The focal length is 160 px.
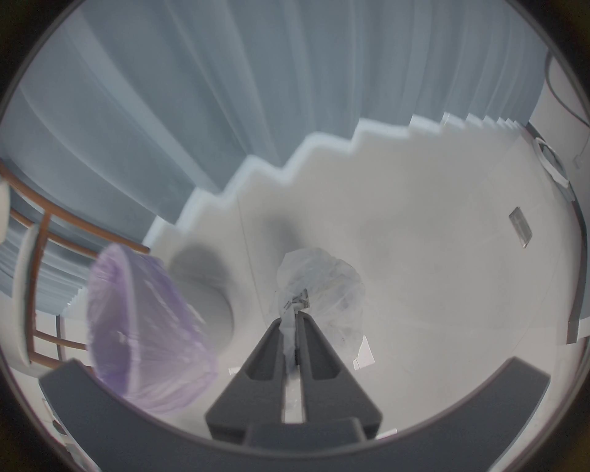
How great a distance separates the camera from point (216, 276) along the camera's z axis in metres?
0.371

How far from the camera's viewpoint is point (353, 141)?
1.375 ft

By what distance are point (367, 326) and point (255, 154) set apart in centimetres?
51.5

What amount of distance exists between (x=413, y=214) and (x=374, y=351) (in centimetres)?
29.2

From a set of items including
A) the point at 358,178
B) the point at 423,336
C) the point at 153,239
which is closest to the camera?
the point at 423,336

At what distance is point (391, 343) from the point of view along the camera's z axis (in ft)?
0.745

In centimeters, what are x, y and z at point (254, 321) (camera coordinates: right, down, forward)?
(-8.6, 18.5, 31.4)

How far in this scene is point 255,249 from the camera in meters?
0.377

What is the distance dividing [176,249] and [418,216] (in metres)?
0.666

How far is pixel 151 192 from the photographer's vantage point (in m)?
0.311

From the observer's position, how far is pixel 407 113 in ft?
1.105

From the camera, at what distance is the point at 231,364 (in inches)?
11.00

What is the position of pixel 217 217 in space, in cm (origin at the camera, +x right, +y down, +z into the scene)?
(-22.2, -5.5, 42.8)

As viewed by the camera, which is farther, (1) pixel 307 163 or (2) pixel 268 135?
(1) pixel 307 163

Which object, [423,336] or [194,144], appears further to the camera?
[194,144]

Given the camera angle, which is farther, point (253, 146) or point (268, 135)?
point (253, 146)

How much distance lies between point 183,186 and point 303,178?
348 mm

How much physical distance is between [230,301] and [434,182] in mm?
590

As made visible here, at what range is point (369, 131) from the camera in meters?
0.417

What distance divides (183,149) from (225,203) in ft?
0.637

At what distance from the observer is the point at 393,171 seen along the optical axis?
353 millimetres

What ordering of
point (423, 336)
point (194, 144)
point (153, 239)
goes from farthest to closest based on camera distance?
point (153, 239)
point (194, 144)
point (423, 336)

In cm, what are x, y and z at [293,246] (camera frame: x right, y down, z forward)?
(-0.2, 2.3, 35.8)
